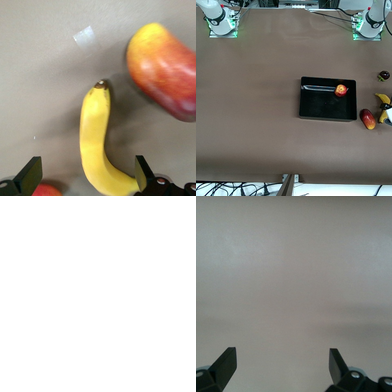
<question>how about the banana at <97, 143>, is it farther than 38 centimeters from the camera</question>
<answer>No</answer>
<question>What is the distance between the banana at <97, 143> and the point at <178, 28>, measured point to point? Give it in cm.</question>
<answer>16.9 centimeters</answer>
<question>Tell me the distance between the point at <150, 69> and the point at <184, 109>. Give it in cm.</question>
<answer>5.4 centimeters</answer>
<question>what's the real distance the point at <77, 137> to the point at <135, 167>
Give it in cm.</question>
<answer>11.2 centimeters</answer>
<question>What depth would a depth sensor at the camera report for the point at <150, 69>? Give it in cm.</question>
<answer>15.2 centimeters</answer>
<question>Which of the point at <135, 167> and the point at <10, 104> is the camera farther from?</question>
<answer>The point at <10, 104></answer>
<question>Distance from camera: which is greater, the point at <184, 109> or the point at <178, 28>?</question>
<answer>The point at <178, 28></answer>
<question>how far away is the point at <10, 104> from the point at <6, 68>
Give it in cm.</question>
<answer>5.1 centimeters</answer>
